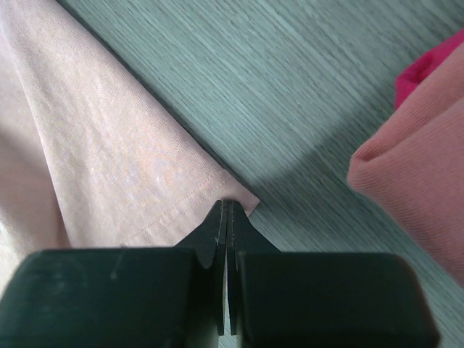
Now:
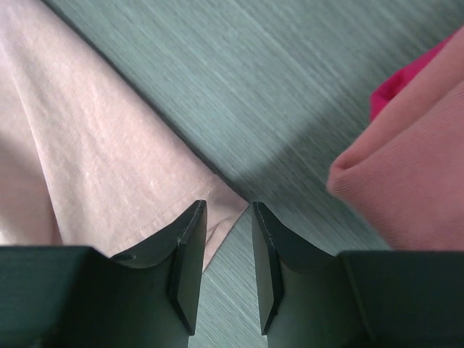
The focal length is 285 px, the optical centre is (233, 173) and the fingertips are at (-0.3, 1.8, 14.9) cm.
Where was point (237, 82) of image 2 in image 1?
[247, 70]
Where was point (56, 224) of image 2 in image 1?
[61, 221]
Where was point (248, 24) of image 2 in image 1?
[258, 7]
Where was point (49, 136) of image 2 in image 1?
[54, 131]
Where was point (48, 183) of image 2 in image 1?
[54, 179]
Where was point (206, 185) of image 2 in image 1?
[215, 180]
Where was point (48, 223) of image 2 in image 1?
[53, 220]
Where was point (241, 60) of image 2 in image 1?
[252, 47]
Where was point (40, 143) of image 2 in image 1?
[44, 138]
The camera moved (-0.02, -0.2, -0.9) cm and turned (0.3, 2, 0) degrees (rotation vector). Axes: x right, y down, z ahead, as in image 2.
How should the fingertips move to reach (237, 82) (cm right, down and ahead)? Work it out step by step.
In image 1: (247, 70)
Lens distortion: small
Without the rotation = (247, 70) rotated by (-0.3, -2, 0) degrees = (237, 72)
Shift in y = 72 - 82 = -10 px
Pixels from centre = 72 - 173 = -101 px
Depth = (focal length * move down - pixels from centre * move ahead) / shift = (285 * (-0.2) - (-101) * (-0.9)) / (-10) = (-57 - 90.9) / (-10) = -147.9 / (-10) = 14.8 cm
Right of the camera = (x - centre x) * depth / focal length = (237 - 233) * 14.8 / 285 = 0.2 cm
Down from the camera = (y - centre y) * depth / focal length = (82 - 173) * 14.8 / 285 = -4.7 cm
Offset = (right, down, depth) - fingertips = (0.2, -4.7, 14.8) - (-0.3, 1.8, 14.9) = (0.5, -6.5, -0.1) cm
Between the fingers? no
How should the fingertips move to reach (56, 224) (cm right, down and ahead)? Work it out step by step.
In image 1: (61, 221)
Lens distortion: small
Without the rotation = (61, 221) rotated by (-0.3, -2, 0) degrees = (47, 224)
Shift in x = 47 - 56 = -9 px, too small to triangulate
Depth by eye ~ 19.9 cm
Right of the camera = (x - centre x) * depth / focal length = (56 - 233) * 19.9 / 285 = -12.4 cm
Down from the camera = (y - centre y) * depth / focal length = (224 - 173) * 19.9 / 285 = 3.6 cm
Offset = (right, down, depth) - fingertips = (-12.4, 3.6, 19.9) - (-0.3, 1.8, 14.9) = (-12.1, 1.8, 5.0) cm
Between the fingers? no
